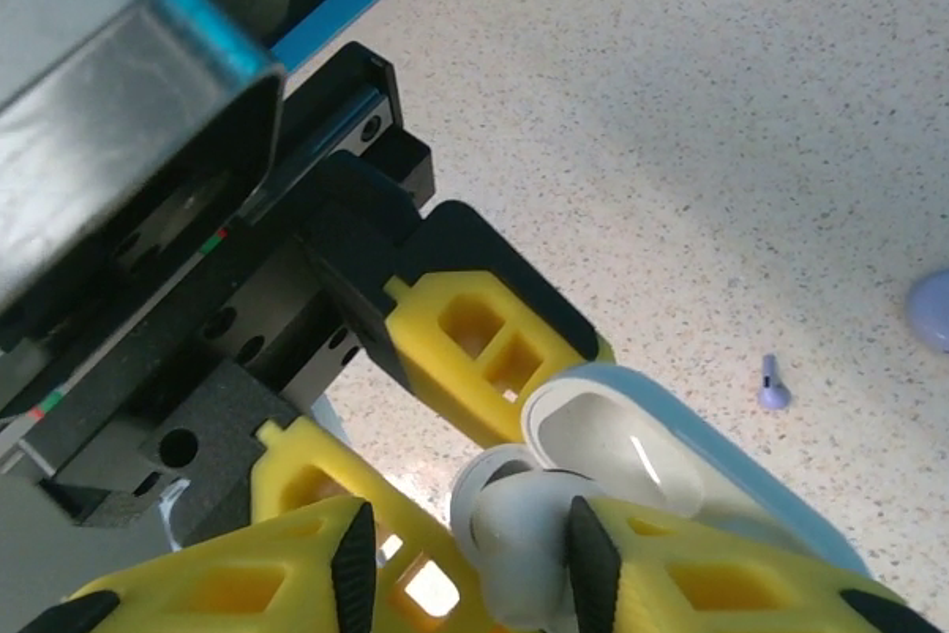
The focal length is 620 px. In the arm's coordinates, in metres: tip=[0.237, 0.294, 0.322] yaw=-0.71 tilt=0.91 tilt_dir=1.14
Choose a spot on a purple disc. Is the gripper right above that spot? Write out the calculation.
Purple disc: pixel (937, 302)
Where the gripper would land: (474, 526)
Offset right in the picture ≈ 0.171 m
Offset up in the picture ≈ 0.125 m
Picture right, in the arm's axes = (cos(yaw), sin(yaw)) = (cos(-0.71), sin(-0.71)) = (0.758, -0.652)
Picture up, in the arm's axes = (-sin(yaw), cos(yaw)) = (0.652, 0.758)
Move = offset right · picture right + offset up · picture up = 0.171 · (0.758, -0.652) + 0.125 · (0.652, 0.758) = (0.211, -0.017) m
Target = tip + move = (0.237, 0.294) + (0.211, -0.017) = (0.448, 0.277) m
Distance to move = √(0.211² + (-0.017)²) = 0.212 m
Lined up (within 0.02 m)? 0.212 ≥ 0.02, so no
